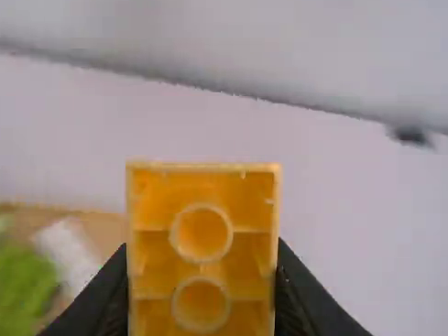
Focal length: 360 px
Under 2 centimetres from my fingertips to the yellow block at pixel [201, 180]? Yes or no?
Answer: No
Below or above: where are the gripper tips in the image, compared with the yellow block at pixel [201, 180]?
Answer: Below
